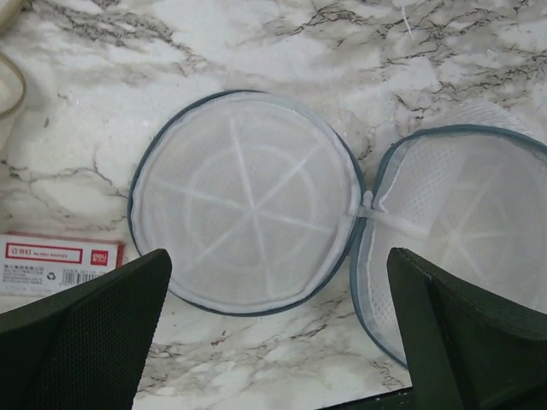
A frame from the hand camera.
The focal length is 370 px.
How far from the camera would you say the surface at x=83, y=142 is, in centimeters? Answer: Close to 25.0 cm.
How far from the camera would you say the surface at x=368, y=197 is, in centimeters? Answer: Close to 26.2 cm.
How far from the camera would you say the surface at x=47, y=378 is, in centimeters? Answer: Close to 7.7 cm.
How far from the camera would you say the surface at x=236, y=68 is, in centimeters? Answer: Close to 26.1 cm.
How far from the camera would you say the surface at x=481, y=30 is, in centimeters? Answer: Close to 28.8 cm.
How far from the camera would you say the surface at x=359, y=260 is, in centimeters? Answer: Close to 25.4 cm.
